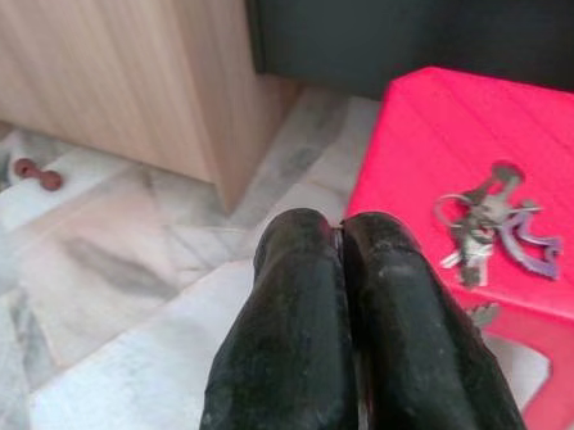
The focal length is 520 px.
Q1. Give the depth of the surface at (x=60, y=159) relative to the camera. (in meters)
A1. Close to 1.096 meters.

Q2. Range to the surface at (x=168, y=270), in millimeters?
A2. I'd say 935 millimeters.

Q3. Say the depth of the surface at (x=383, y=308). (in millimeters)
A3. Maybe 65 millimeters.

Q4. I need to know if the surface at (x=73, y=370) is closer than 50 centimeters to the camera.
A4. no

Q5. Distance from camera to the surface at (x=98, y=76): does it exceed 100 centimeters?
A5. no

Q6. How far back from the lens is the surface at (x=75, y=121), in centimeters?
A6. That's 93.8 centimeters.

